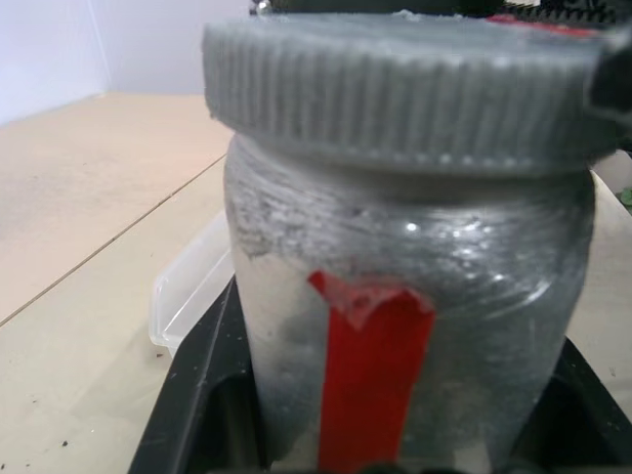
**Question:** Estimate depth: the surface at (264,79). Reply in plain English.
**Answer:** It's roughly 5.2 centimetres from the lens.

**Question:** Give the depth of the surface at (276,424) relative to the camera. Reply in plain English.
**Answer:** Approximately 6.1 centimetres.

**Question:** Report the point-to-point distance between the surface at (421,318) and the surface at (276,424). Reply in plain English.
**Answer:** 2.7 centimetres

**Question:** Camera-to-surface at (489,135) range? Reply in plain English.
**Answer:** About 4.8 centimetres from the camera.

